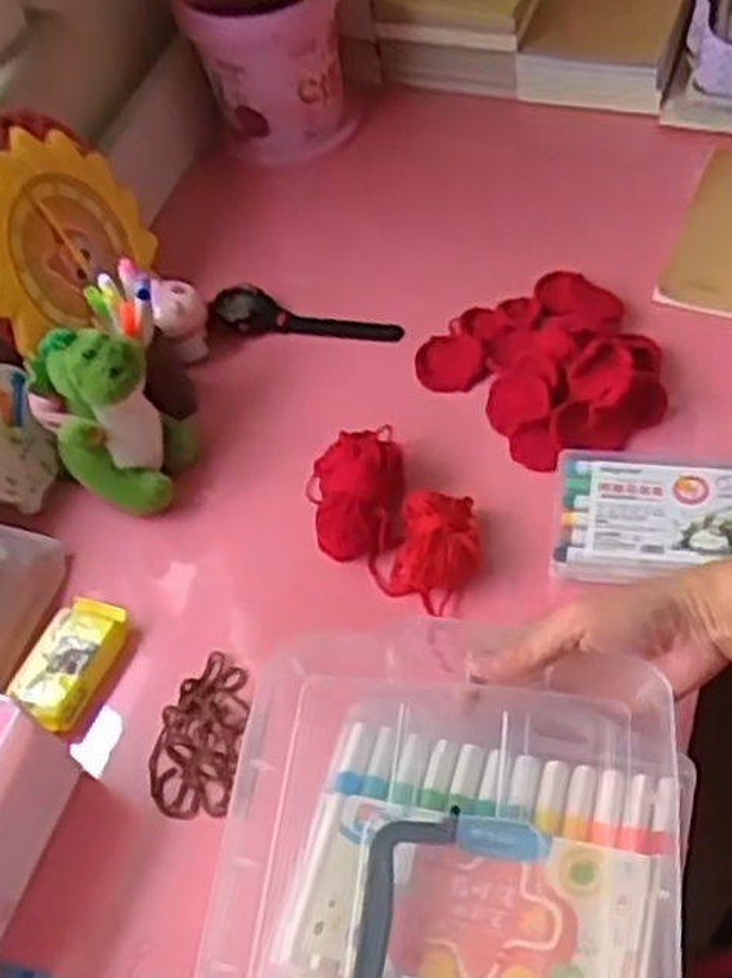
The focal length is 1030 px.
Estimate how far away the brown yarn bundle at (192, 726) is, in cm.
63.9
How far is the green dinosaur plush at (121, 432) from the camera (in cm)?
70.2
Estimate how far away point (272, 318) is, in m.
0.812
